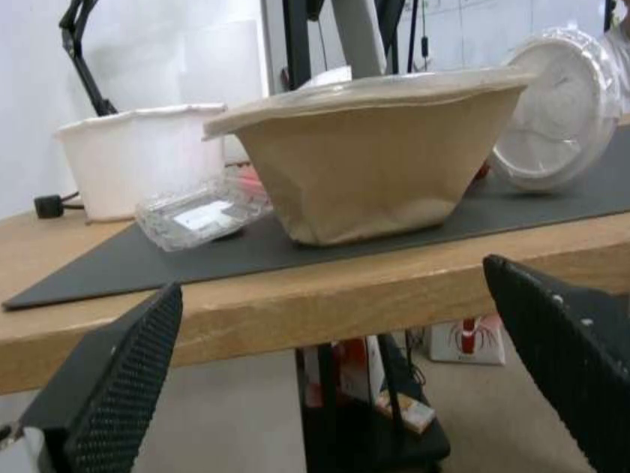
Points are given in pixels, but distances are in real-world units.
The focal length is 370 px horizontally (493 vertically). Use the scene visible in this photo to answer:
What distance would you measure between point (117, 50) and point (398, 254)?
77.4cm

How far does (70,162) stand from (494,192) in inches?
18.56

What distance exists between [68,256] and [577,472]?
1.313 metres

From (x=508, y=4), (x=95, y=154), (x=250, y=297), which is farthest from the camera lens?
(x=508, y=4)

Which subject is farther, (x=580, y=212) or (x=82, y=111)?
(x=82, y=111)

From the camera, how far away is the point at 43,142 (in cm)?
76.5

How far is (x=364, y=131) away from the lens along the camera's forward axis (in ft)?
0.611

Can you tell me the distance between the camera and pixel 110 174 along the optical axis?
1.407 feet

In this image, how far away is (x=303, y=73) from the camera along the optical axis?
0.946 m

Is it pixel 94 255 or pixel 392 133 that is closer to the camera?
pixel 392 133

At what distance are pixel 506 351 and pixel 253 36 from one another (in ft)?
4.694

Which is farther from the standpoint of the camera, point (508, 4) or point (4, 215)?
point (508, 4)

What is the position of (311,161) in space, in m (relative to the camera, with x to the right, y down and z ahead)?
(-0.001, -0.030, 0.194)

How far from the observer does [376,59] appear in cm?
127.2

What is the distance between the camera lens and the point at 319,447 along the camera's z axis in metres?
1.110

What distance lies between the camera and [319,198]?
0.205 meters

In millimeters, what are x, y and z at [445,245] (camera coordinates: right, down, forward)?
(73, 4, 208)

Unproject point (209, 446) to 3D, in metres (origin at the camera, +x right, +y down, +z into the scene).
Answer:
(-0.272, 0.409, 0.926)

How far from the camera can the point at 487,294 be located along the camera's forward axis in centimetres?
18.1

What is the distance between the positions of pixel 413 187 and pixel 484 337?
1.466 meters

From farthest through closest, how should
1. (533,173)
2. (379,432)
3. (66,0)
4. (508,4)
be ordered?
(508,4)
(379,432)
(66,0)
(533,173)

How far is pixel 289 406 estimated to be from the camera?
93.1 cm

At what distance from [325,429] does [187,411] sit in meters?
0.418
